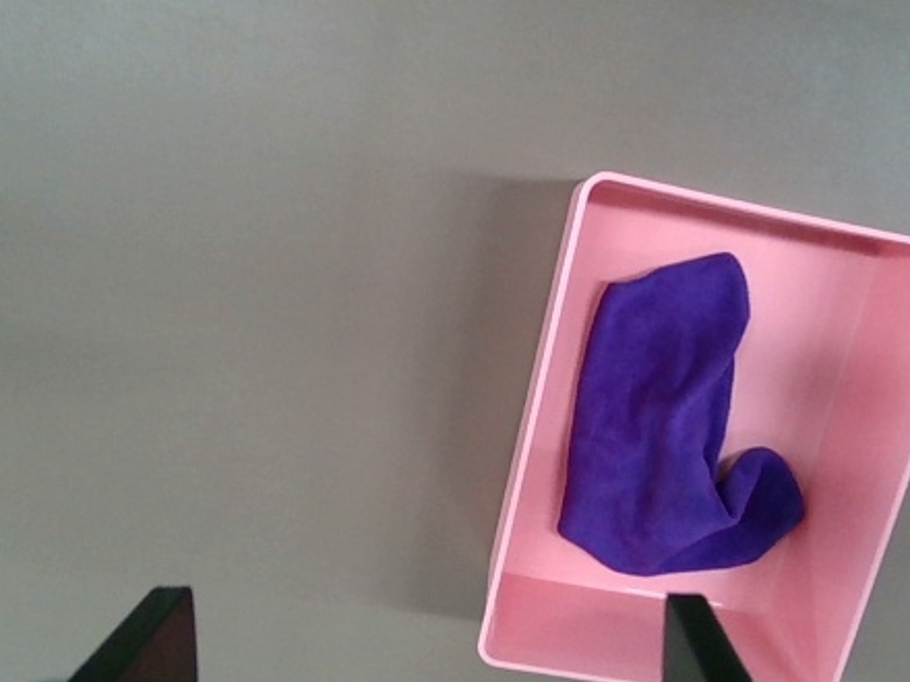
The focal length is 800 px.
In which direction and by how much should the end effector translate sideways to align with the fabric @ 648,511? Tell me briefly. Answer: It's 12.7 cm to the right.
With 70 cm more along my pointing direction, would I still be short of the fabric @ 648,511? Answer: nope
